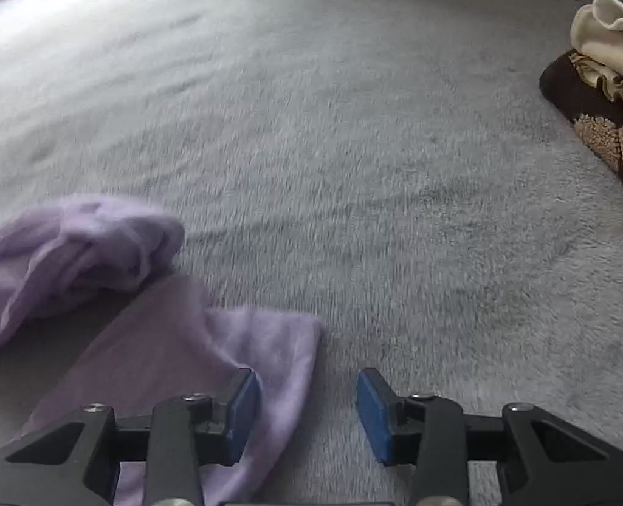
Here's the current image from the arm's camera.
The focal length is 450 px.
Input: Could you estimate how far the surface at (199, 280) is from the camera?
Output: ~19.9 centimetres
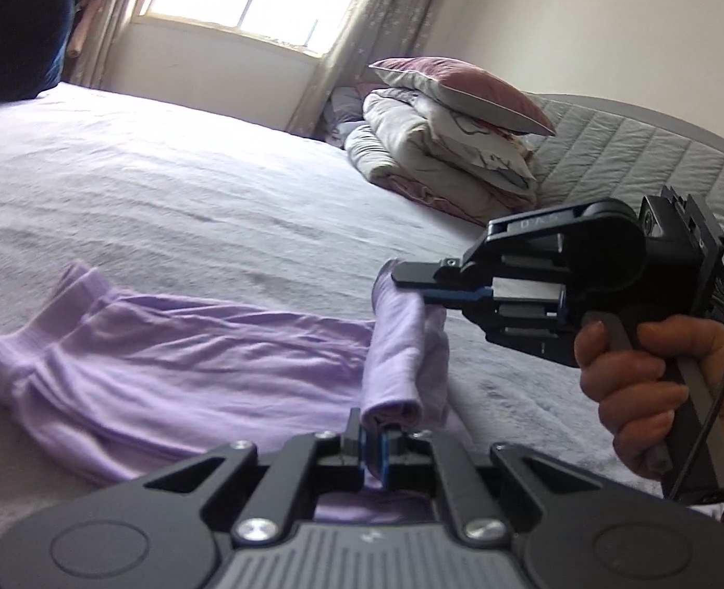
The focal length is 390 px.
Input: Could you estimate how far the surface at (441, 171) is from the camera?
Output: ~105.3 centimetres
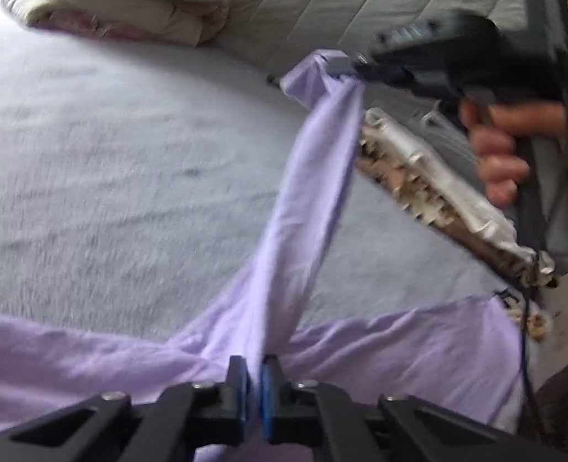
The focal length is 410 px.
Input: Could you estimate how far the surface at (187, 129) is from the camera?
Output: ~50.4 centimetres
